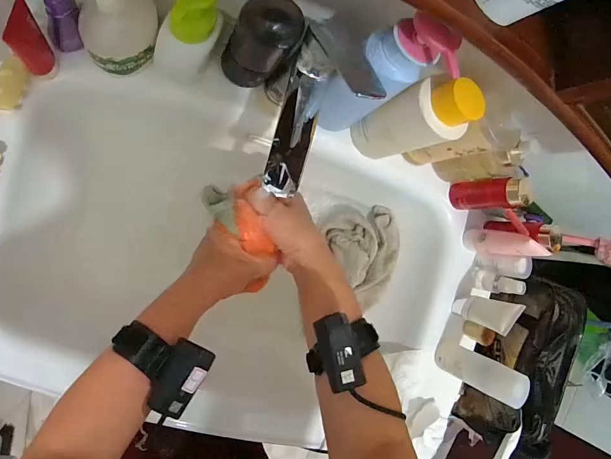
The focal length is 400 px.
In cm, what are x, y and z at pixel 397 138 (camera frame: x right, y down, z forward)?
(10.6, -10.4, 43.2)

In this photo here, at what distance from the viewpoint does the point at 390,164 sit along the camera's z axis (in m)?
0.542

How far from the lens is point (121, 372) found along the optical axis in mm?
299

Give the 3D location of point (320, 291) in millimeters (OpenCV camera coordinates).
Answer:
(16, 63, 403)

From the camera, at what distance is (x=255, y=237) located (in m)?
0.420

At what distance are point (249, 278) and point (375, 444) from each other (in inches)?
8.48

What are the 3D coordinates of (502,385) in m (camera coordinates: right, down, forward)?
(0.257, 0.178, 0.423)

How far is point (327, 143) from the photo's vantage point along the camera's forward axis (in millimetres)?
537

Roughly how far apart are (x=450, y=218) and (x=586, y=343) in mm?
552

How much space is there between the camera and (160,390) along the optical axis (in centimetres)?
30.1

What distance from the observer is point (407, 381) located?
0.542m

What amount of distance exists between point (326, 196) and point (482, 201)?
24.6cm

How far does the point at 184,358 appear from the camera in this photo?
31.0 cm

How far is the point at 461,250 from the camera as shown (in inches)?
22.23

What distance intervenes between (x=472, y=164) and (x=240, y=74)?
30.3 centimetres

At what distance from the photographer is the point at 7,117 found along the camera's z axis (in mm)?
348

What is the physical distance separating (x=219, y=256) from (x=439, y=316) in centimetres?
34.8
